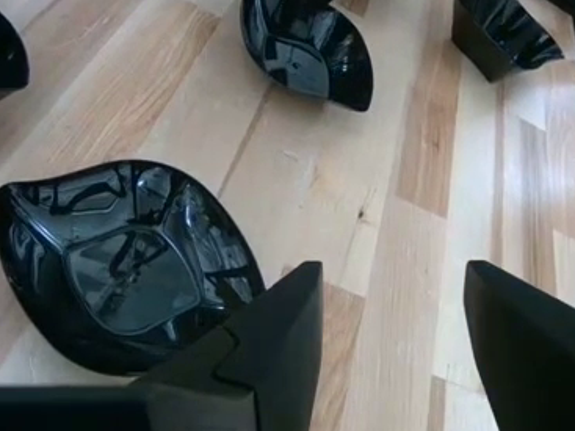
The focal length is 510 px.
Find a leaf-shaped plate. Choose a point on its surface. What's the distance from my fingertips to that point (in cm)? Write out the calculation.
Where the fingertips would meet: at (398, 288), depth ≈ 11.0 cm
Leaf-shaped plate: at (121, 265), depth ≈ 19.3 cm
Forward = object depth - fingertip depth = 19.3 - 11.0 = 8.3 cm
Right of the fingertips ≈ -9.8 cm
Down from the fingertips ≈ 0.6 cm
Distance = √(forward² + right² + down²) = √(8.3² + (-9.8)² + 0.6²) = 12.9 cm
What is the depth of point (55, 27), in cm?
26.6
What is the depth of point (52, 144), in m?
0.232
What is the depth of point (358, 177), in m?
0.305
